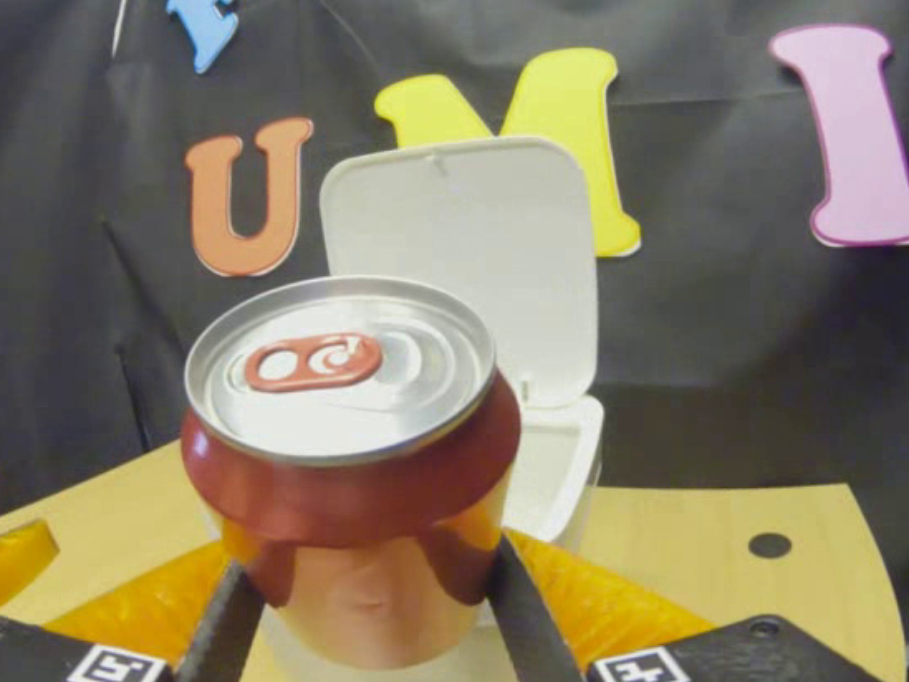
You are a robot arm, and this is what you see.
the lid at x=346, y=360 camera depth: 8.8 centimeters
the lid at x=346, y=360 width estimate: 5.2 centimeters
